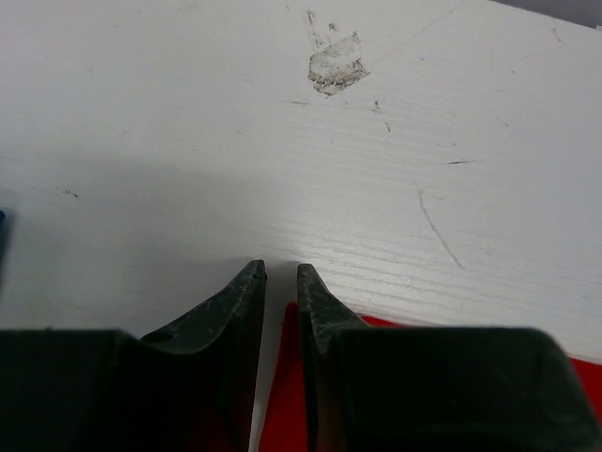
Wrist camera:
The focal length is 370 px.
depth at the spot at (x=309, y=242): 15.4 centimeters
the spot at (x=54, y=131) distance to camera: 14.5 centimeters
the spot at (x=323, y=188) observed depth: 15.7 centimeters
